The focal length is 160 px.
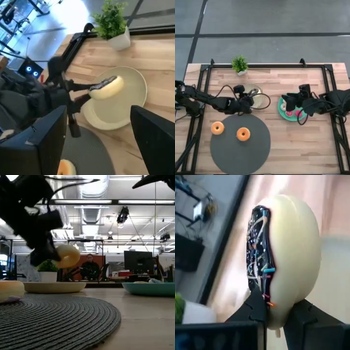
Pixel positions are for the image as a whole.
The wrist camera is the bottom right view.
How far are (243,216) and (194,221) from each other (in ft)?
9.670

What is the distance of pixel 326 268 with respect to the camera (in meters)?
0.193

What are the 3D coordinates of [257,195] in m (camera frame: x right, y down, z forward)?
(-0.013, -0.157, 0.368)

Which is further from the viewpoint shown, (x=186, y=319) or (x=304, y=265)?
(x=186, y=319)

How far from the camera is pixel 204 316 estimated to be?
27.3 centimetres

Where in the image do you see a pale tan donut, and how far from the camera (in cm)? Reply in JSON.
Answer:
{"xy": [291, 253], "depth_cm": 7.2}

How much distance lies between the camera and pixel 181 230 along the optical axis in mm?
3394

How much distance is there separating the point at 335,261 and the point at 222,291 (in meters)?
0.229

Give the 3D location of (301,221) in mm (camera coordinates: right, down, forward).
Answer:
(18, -19, 74)

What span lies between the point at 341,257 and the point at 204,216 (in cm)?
317.9

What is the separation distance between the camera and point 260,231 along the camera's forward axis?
0.260ft

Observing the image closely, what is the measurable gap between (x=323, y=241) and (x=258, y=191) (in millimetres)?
225

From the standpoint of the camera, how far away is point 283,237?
7.1cm

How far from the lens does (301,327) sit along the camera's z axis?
2.37 inches

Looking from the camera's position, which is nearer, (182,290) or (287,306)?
(287,306)

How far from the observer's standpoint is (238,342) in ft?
0.118

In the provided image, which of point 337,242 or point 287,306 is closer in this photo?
point 287,306

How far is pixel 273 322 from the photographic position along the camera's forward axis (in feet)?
0.266
